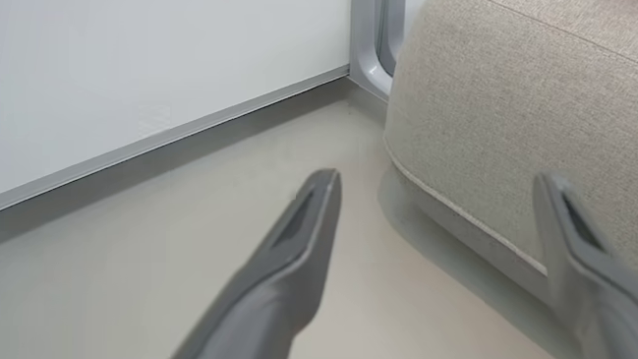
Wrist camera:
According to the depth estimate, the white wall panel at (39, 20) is 49.0 cm from the camera.
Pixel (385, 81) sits 75.9 cm from the camera.
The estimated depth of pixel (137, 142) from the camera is 63.0 cm.
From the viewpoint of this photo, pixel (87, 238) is 62.4 cm away.
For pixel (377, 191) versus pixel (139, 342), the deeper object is pixel (377, 191).
